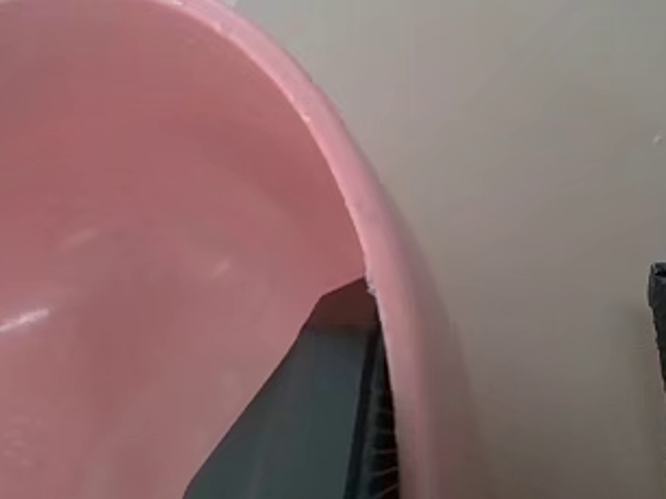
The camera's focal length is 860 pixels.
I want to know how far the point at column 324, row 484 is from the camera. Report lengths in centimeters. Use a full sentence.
The camera is separated from the point at column 324, row 484 by 6.3cm.
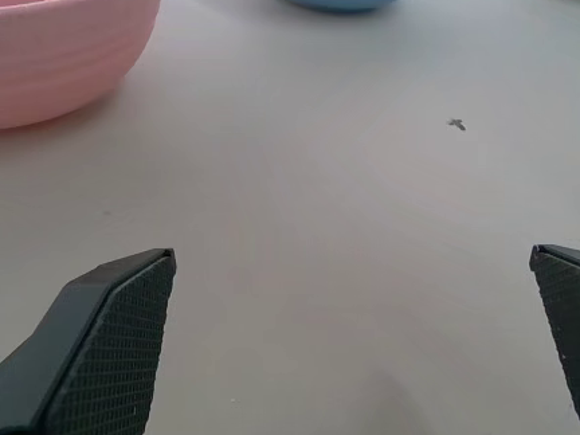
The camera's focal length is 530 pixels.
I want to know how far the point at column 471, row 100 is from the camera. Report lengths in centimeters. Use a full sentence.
The camera is separated from the point at column 471, row 100 by 25.5cm.
